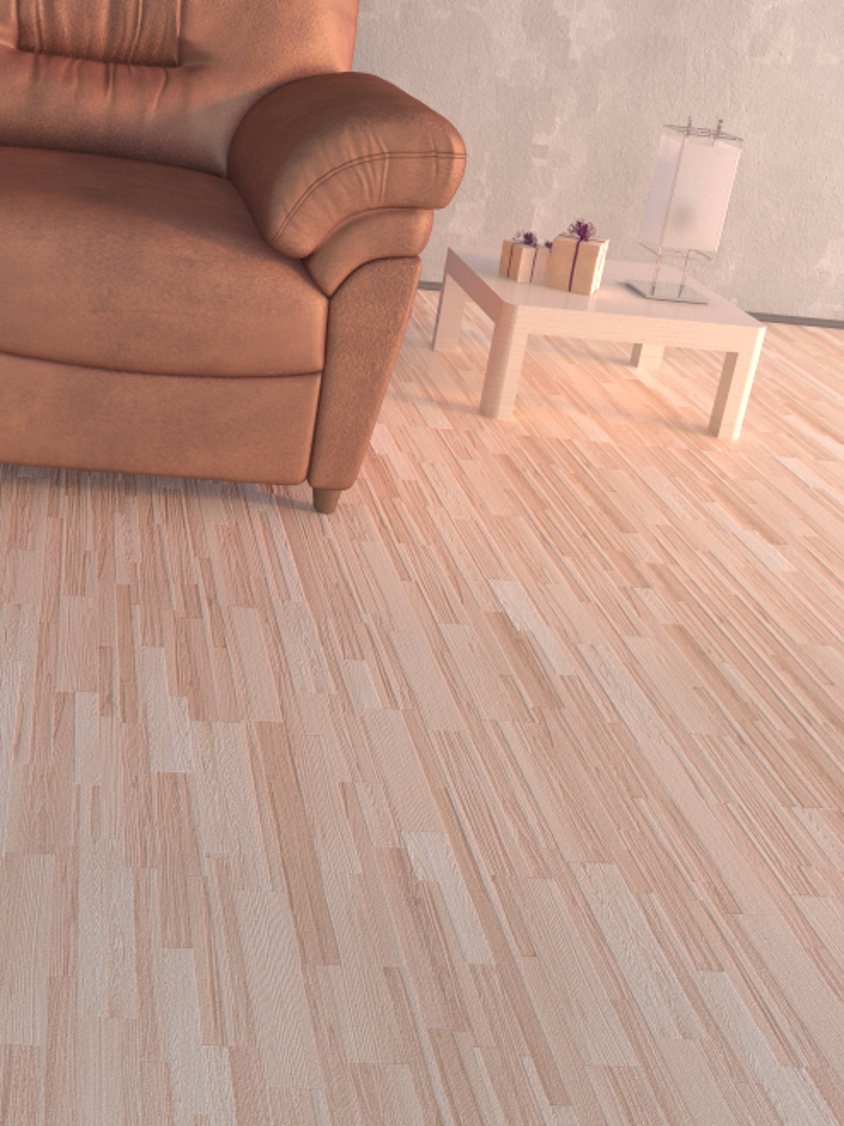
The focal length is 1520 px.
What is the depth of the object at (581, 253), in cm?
316.6
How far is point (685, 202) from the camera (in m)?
3.110
